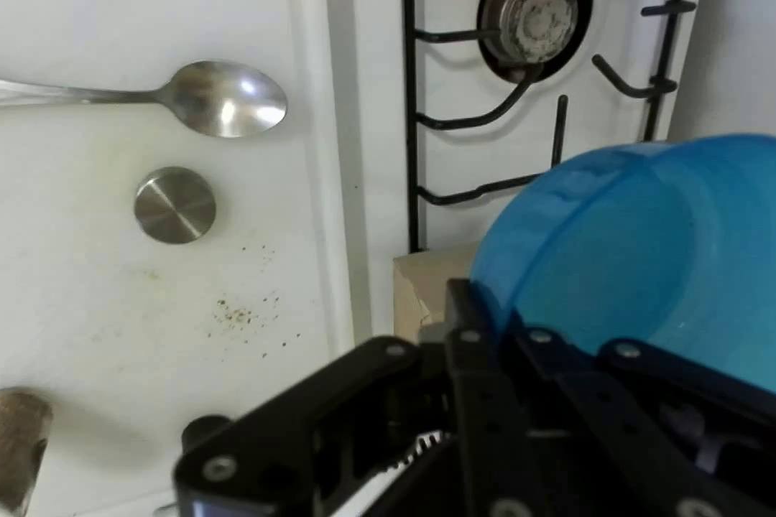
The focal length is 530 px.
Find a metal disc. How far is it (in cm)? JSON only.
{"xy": [176, 205], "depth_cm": 30.2}
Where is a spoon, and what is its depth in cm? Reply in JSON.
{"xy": [103, 97], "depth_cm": 27.4}
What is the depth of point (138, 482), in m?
0.410
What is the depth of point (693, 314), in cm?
20.1
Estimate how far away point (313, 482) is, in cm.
8.8
